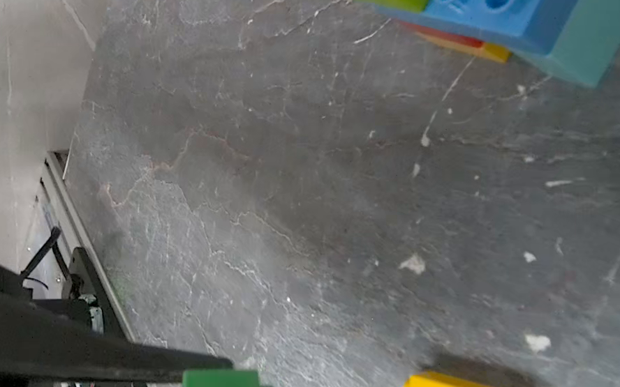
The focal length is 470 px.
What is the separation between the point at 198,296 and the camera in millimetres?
327

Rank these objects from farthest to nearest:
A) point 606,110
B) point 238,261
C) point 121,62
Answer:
point 121,62, point 238,261, point 606,110

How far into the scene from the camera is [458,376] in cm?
20.2

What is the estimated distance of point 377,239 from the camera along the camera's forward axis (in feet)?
0.77

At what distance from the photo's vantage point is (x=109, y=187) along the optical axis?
45.8 cm

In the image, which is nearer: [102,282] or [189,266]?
[189,266]

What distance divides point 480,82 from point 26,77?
57.6cm

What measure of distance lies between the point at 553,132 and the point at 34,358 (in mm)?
186

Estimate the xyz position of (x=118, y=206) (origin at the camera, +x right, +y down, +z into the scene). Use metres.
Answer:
(-0.191, 0.013, 0.437)

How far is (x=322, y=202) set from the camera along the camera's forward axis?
0.26m

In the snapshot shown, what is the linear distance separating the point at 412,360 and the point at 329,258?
61mm

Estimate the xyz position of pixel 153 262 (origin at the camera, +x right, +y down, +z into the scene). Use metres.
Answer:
(-0.133, 0.055, 0.379)

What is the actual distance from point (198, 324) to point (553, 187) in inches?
9.11

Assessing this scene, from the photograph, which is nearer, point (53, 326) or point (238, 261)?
point (53, 326)

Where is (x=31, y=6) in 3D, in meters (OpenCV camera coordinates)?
(-0.350, -0.220, 0.529)

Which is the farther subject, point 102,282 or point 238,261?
point 102,282

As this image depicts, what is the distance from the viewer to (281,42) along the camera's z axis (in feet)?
0.97

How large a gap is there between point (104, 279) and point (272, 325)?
0.25 meters

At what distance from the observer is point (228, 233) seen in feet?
1.02

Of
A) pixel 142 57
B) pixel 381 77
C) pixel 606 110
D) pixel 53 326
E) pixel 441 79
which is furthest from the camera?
pixel 142 57

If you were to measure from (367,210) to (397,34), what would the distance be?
80 millimetres

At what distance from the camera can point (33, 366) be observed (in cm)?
11.6

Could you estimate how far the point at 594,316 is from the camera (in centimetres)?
17.5
